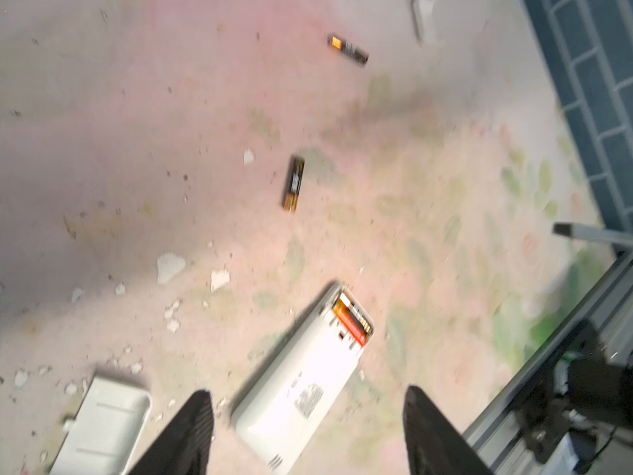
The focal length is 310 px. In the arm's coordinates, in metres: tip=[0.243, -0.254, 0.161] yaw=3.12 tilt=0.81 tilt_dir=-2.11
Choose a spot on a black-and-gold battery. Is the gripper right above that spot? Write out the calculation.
Black-and-gold battery: pixel (296, 164)
Where the gripper would land: (202, 340)
Offset right in the picture ≈ 0.066 m
Offset up in the picture ≈ 0.130 m
Picture right, in the arm's axes = (cos(yaw), sin(yaw)) = (cos(3.12), sin(3.12)) = (-1.000, 0.022)
Picture up, in the arm's axes = (-sin(yaw), cos(yaw)) = (-0.022, -1.000)
Move = offset right × picture right + offset up × picture up = 0.066 × (-1.000, 0.022) + 0.130 × (-0.022, -1.000) = (-0.069, -0.129) m
New position = tip + move = (0.243, -0.254) + (-0.069, -0.129) = (0.174, -0.383) m
Distance to move = √((-0.069)² + (-0.129)²) = 0.146 m
Lined up (within 0.02 m)? 0.146 ≥ 0.02, so no
